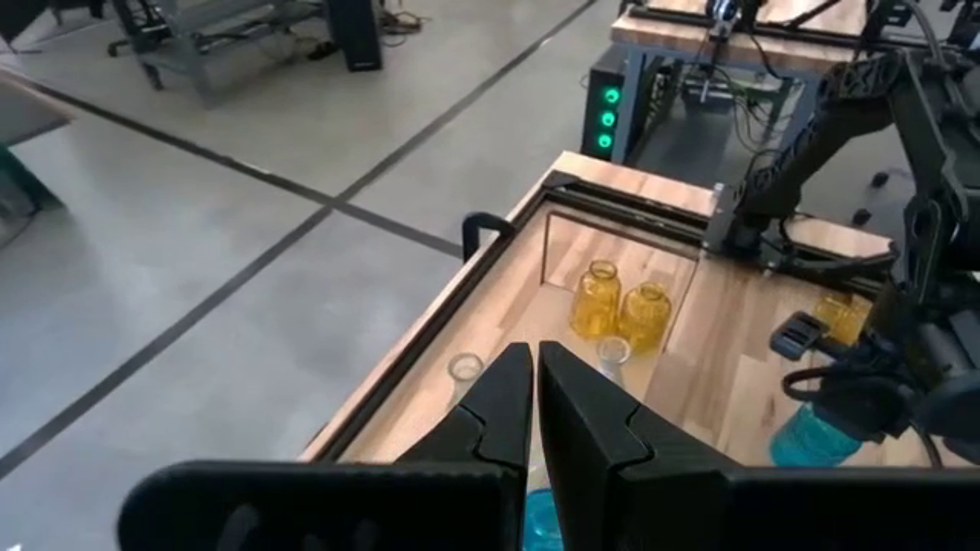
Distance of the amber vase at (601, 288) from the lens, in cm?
62.4 centimetres.
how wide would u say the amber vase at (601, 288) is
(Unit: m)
0.057 metres.
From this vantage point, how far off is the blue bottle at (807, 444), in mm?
520 millimetres.
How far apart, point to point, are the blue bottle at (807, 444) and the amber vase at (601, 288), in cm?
27.7 centimetres.
